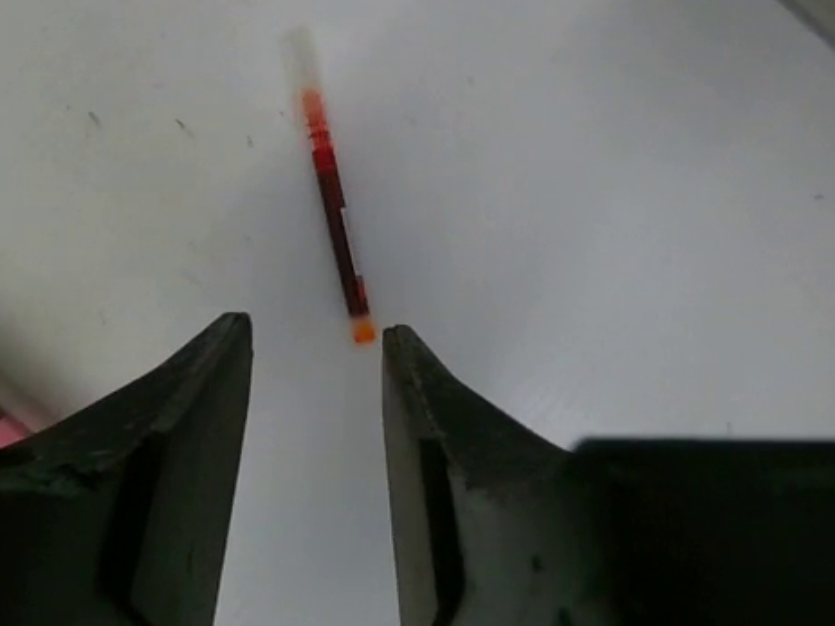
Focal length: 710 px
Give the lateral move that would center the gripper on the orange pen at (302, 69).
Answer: Left: 13 millimetres.
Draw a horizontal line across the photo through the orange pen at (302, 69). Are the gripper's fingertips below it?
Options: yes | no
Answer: yes
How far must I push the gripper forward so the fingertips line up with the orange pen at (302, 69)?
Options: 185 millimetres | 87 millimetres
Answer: 185 millimetres
